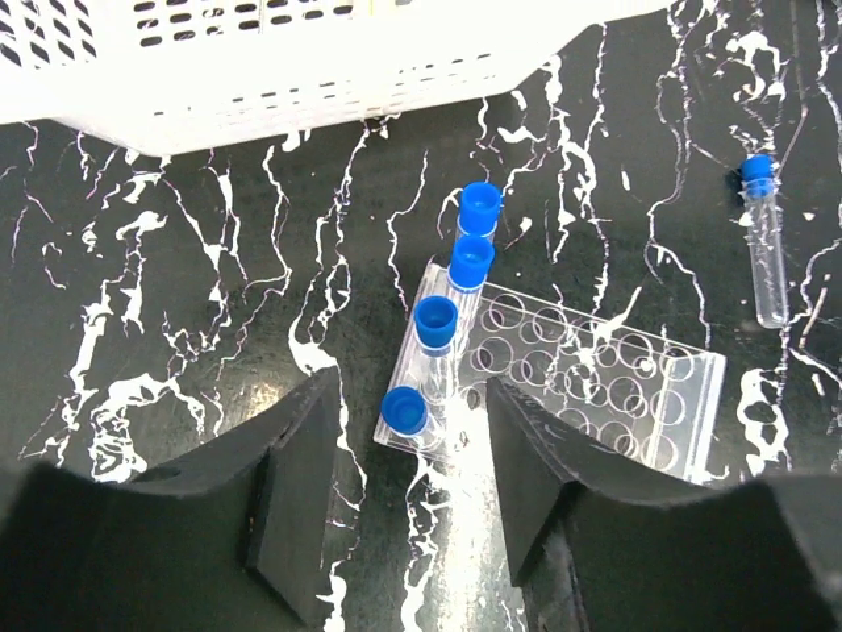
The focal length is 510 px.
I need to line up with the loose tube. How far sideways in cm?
Close to 17.8 centimeters right.
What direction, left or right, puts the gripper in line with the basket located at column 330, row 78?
I'd say left.
